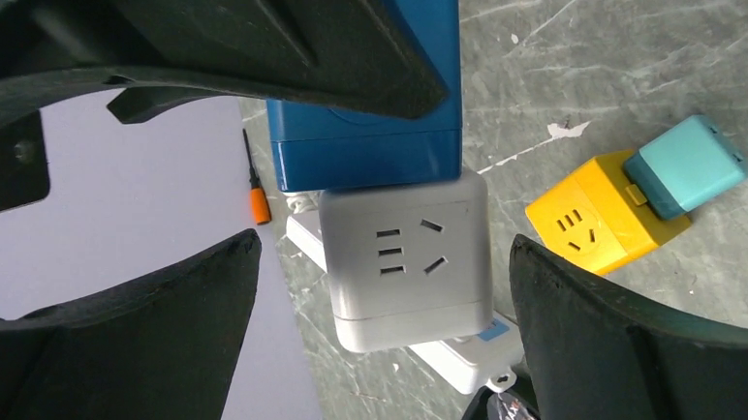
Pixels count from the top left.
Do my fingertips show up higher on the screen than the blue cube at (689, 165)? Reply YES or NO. NO
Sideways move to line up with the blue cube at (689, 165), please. Right: 15.4 centimeters
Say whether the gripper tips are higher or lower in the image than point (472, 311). Higher
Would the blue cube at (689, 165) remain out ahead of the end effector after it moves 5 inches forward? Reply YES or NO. NO
